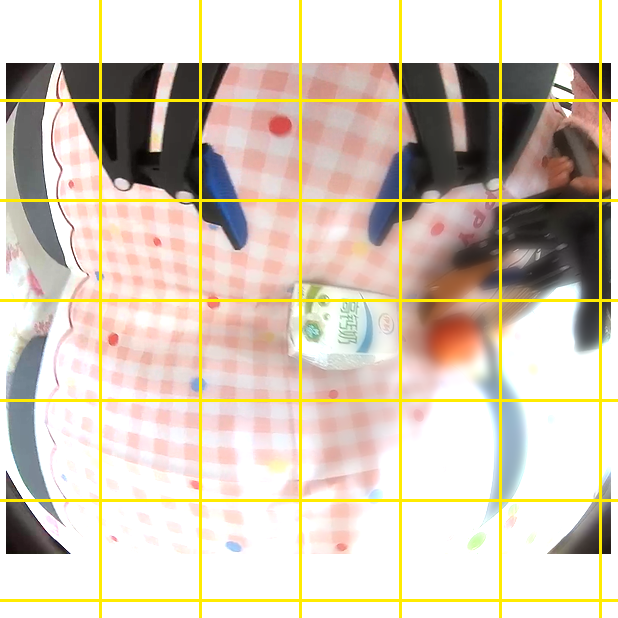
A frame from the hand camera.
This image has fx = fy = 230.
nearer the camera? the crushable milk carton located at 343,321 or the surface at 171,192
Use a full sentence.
Of the surface at 171,192 and the crushable milk carton located at 343,321, the one nearer the lens is the surface at 171,192.
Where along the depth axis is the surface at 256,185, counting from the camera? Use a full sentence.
The surface at 256,185 appears at a camera distance of 0.147 meters.
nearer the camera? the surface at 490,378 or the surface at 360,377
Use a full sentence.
In the comparison between the surface at 490,378 and the surface at 360,377, the closer to the camera is the surface at 360,377.
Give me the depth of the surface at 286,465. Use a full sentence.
The camera depth at the surface at 286,465 is 0.155 meters.
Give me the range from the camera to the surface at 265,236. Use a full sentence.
The depth of the surface at 265,236 is 0.177 meters.
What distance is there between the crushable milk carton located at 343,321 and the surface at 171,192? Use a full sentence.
The crushable milk carton located at 343,321 and the surface at 171,192 sit about 0.185 meters from each other.
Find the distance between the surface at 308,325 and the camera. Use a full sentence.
The image puts the surface at 308,325 at a depth of 0.213 meters.
